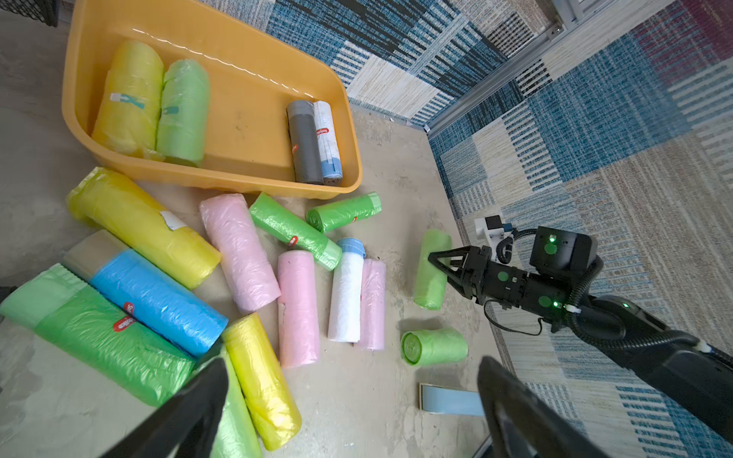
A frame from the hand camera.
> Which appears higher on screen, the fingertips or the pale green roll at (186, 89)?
the pale green roll at (186, 89)
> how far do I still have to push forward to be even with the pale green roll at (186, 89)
28.5 cm
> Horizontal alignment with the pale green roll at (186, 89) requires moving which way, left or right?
left
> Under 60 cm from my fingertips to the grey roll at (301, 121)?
yes
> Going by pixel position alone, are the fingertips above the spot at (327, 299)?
no
